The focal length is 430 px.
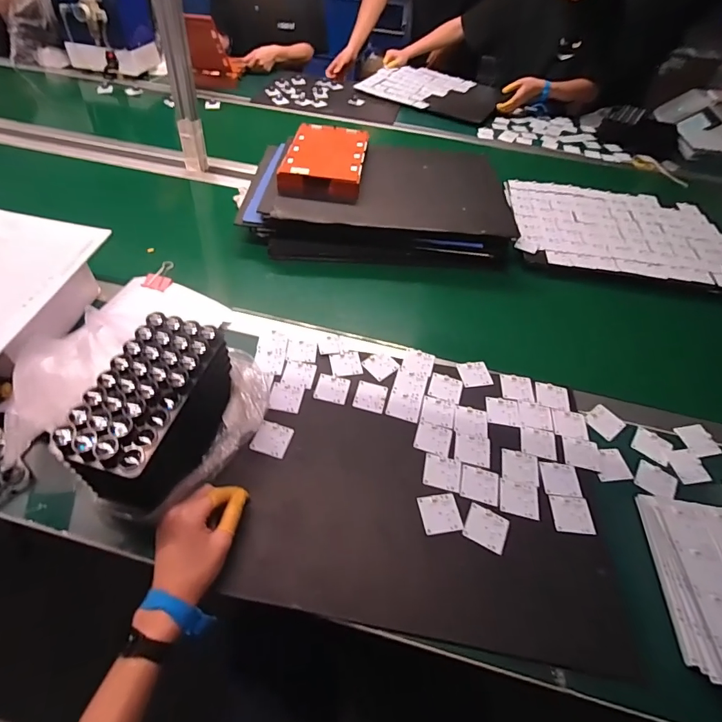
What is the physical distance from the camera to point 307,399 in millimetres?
635

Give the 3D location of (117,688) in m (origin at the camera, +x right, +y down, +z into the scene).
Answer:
(-0.217, 0.288, 0.395)

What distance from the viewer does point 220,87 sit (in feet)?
4.288

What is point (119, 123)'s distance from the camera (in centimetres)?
134.5

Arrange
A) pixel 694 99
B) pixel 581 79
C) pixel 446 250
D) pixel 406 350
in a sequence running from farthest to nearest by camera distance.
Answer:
1. pixel 694 99
2. pixel 581 79
3. pixel 446 250
4. pixel 406 350

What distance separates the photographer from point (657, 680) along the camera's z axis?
46.3 centimetres

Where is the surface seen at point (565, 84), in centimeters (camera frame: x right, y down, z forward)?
(70.1, -95.0, 143.8)

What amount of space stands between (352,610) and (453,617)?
0.110 metres

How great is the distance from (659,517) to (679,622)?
0.337 feet

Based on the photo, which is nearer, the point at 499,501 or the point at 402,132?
the point at 499,501

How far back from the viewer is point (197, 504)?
478 mm

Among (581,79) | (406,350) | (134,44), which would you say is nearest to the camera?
(406,350)

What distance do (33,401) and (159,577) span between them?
0.284m

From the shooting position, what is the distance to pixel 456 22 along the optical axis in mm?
1451

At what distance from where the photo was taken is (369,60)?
7.110ft

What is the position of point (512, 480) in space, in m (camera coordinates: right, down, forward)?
(0.198, 0.154, 0.585)

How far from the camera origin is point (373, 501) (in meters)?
0.557

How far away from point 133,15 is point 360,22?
760 mm

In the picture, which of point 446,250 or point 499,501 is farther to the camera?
point 446,250

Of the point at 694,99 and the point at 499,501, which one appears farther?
the point at 694,99

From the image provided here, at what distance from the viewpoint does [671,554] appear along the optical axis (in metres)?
0.508

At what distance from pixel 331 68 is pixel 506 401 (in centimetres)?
143.1

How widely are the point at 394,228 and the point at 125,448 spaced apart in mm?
605
